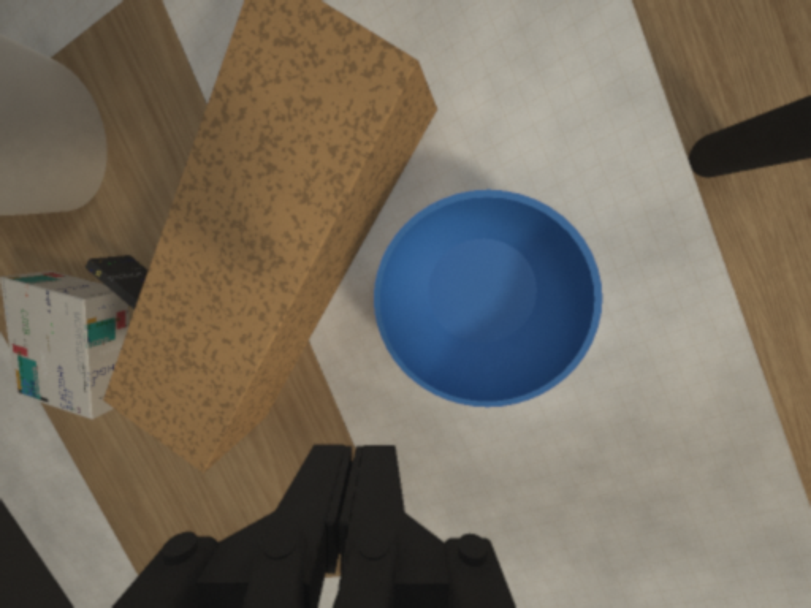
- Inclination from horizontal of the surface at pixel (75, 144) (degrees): 84
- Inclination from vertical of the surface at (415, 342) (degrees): 31
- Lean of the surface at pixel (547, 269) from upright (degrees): 44
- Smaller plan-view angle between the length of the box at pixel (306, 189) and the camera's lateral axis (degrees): 58
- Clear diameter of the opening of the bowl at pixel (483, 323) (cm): 10
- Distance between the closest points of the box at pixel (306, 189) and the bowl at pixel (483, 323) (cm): 2
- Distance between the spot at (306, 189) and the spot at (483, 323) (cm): 12
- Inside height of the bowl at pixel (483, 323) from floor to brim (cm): 3
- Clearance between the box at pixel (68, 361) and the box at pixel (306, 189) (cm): 5
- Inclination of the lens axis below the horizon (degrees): 72
